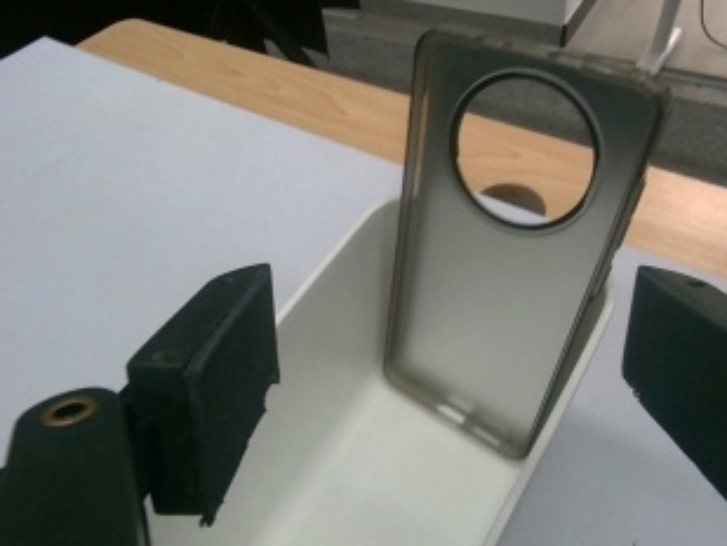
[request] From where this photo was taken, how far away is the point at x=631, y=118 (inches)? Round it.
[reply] I'd say 5 in.
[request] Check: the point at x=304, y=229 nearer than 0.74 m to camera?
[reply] Yes
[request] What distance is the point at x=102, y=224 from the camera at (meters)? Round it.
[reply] Somewhere near 0.38 m.
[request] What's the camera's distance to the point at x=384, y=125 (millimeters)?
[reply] It's about 432 mm away.
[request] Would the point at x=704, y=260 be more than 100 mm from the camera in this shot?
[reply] Yes
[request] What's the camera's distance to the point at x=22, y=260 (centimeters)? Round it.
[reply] Close to 36 cm.
